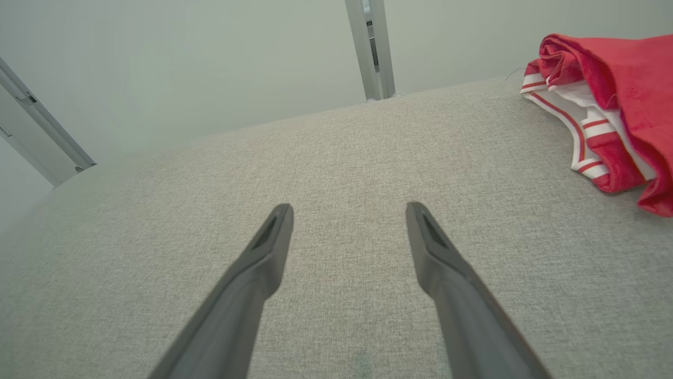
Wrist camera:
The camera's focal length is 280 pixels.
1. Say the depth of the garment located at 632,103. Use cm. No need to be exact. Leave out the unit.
19
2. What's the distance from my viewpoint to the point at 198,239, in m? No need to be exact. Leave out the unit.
0.27
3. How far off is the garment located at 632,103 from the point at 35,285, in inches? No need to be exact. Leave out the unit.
22
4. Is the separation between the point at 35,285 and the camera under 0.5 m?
yes
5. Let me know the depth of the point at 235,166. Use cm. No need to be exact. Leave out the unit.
36
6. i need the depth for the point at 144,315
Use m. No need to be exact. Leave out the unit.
0.23
